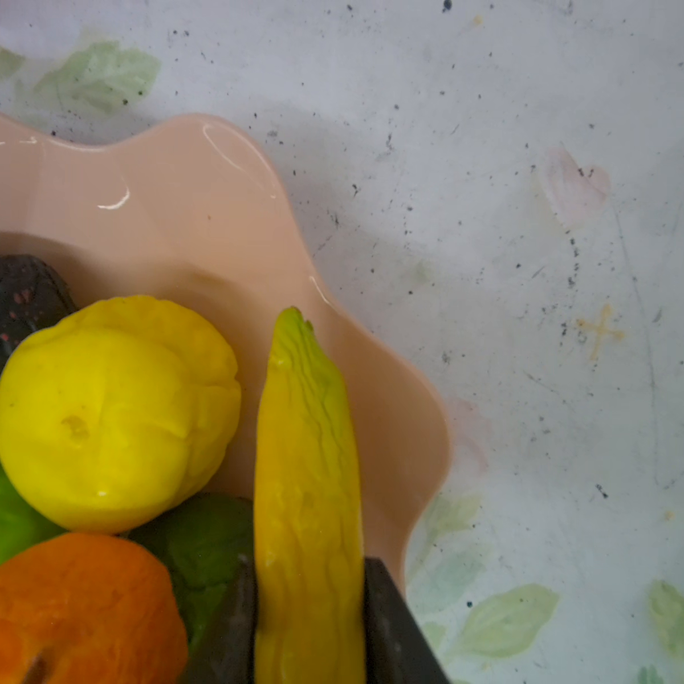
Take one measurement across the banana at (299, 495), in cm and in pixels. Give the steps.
Physical size ≈ 2.5 cm
Opposite edges: (254, 495), (360, 495)
Size in pixels = 360 − 254 = 106 px
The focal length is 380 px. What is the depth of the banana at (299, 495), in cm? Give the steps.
Depth = focal length × physical size ÷ size in pixels = 380 × 2.5 ÷ 106 = 9.0 cm
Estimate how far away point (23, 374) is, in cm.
10.1
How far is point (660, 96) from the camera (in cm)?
19.0
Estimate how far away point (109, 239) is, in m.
0.135
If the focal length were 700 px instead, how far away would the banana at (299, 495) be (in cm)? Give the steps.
Depth = focal length × physical size ÷ size in pixels = 700 × 2.5 ÷ 106 = 16.5 cm
